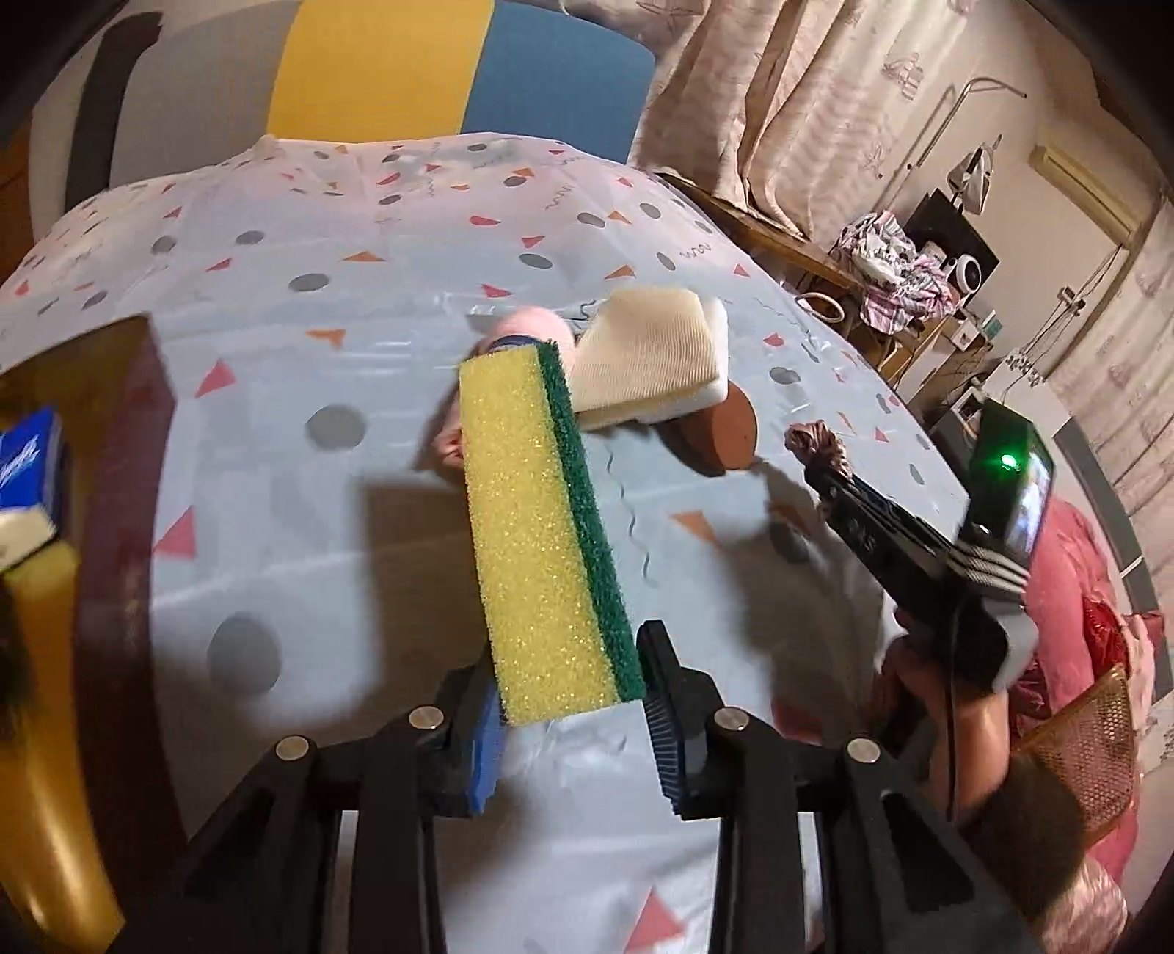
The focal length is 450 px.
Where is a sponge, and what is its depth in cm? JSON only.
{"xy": [560, 630], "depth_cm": 9.3}
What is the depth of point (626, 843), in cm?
13.1
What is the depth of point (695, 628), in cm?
19.9
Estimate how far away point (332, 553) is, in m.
0.157
